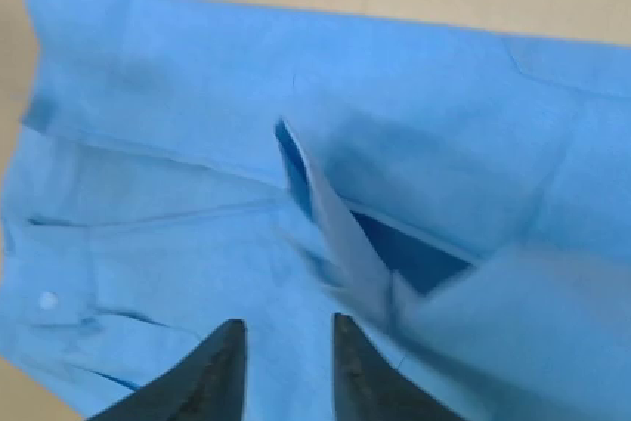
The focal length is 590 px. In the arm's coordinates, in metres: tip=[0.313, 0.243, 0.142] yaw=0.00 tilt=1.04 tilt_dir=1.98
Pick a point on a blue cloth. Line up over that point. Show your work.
Blue cloth: at (544, 217)
Going straight down, the gripper lands at: (430, 312)
Error right in the picture ≈ 0.042 m
Error up in the picture ≈ 0.033 m
Picture right, in the arm's axes = (cos(yaw), sin(yaw)) = (cos(0.00), sin(0.00)) = (1.000, 0.000)
Picture up, in the arm's axes = (-sin(yaw), cos(yaw)) = (0.000, 1.000)
Move = error right × picture right + error up × picture up = 0.042 × (1.000, 0.000) + 0.033 × (0.000, 1.000) = (0.042, 0.033) m
New position = tip + move = (0.313, 0.243) + (0.042, 0.033) = (0.355, 0.276) m
Length of the move = √(0.042² + 0.033²) = 0.053 m
Lined up already (within 0.02 m)? 0.053 ≥ 0.02, so no
